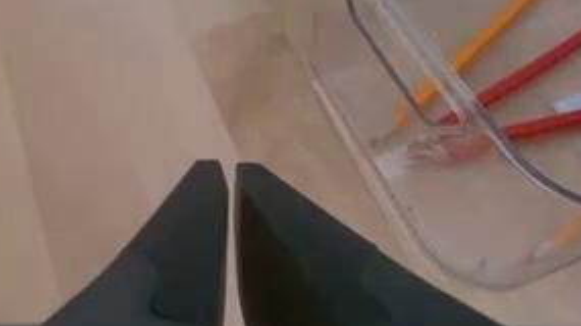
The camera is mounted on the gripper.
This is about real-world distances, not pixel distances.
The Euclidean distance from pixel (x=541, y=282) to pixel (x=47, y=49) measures 23.9cm.
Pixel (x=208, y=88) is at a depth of 31.1cm.
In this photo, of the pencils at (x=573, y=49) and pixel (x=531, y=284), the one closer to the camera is pixel (x=531, y=284).
